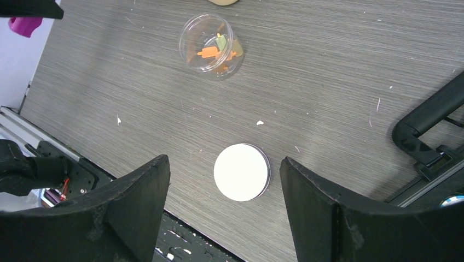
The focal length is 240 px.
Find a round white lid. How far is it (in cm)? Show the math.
Position in the image: (242, 172)
Edges: (237, 144), (246, 200)
Size in the image = √((246 − 237)² + (200 − 144)²) = 57 px
Physical size ≈ 8.0 cm
Distance from the camera = focal length × physical size ÷ size in the image = 240 × 8.0 ÷ 57 = 33.7 cm
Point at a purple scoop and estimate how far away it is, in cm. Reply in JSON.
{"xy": [23, 24], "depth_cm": 29.1}
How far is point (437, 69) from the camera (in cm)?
27.4
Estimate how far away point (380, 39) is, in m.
0.30
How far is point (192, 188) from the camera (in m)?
0.38
